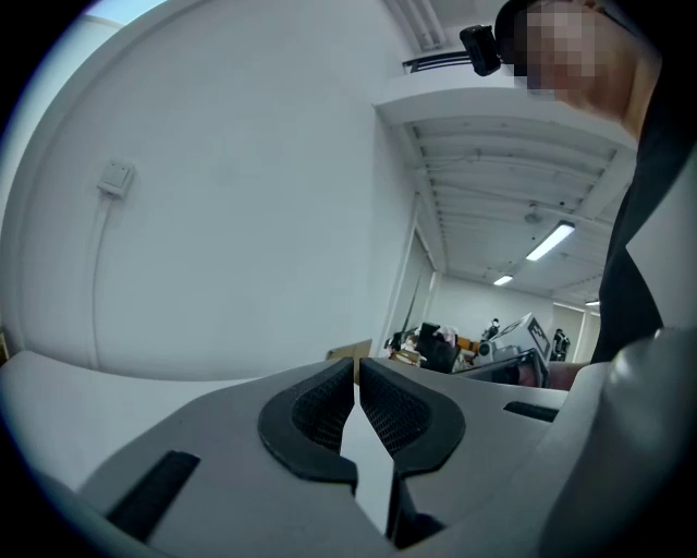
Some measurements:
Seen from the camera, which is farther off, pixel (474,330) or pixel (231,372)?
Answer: Pixel (474,330)
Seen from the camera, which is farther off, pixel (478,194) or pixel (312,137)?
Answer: Pixel (478,194)
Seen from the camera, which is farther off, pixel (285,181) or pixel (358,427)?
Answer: Pixel (285,181)
